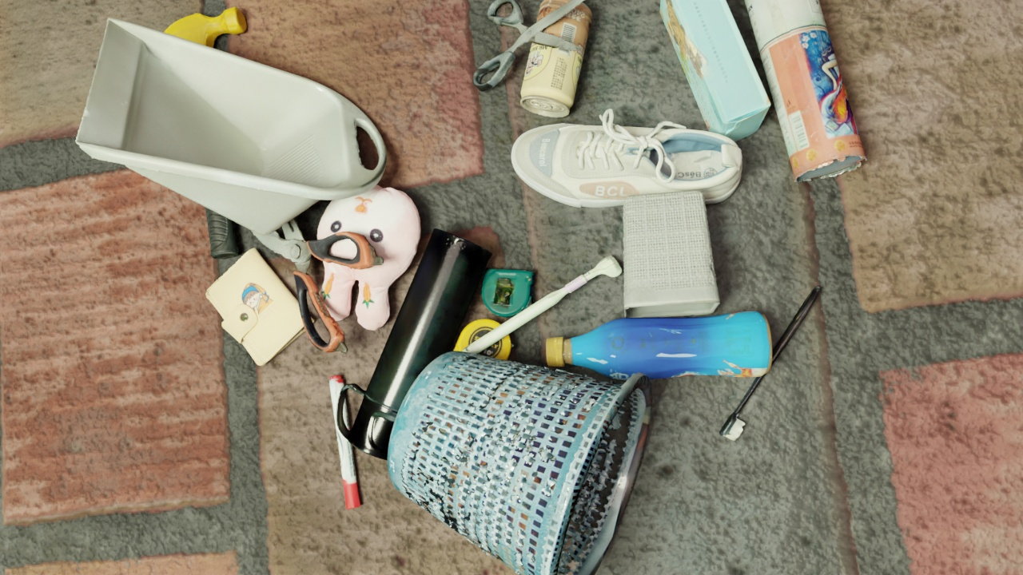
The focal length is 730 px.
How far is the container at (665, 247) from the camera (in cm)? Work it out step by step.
Edges: (671, 193), (671, 316)
True size across the line of sight ≈ 12.5 cm
Size in the image = 316 - 193 = 123 px
Distance from the camera = focal length × true size / size in the image = 730 × 12.5 / 123 = 74.2 cm
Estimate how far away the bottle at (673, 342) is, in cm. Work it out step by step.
Edges: (545, 346), (773, 343)
True size across the line of sight ≈ 23.0 cm
Size in the image = √((773 - 545)² + (346 - 343)²) = 228 px
Distance from the camera = focal length × true size / size in the image = 730 × 23.0 / 228 = 73.6 cm
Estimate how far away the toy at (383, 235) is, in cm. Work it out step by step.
Edges: (375, 187), (375, 330)
True size across the line of sight ≈ 15.9 cm
Size in the image = 330 - 187 = 143 px
Distance from the camera = focal length × true size / size in the image = 730 × 15.9 / 143 = 81.2 cm
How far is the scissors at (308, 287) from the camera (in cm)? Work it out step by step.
Edges: (274, 231), (337, 350)
True size across the line of sight ≈ 14.7 cm
Size in the image = √((337 - 274)² + (350 - 231)²) = 135 px
Distance from the camera = focal length × true size / size in the image = 730 × 14.7 / 135 = 79.5 cm
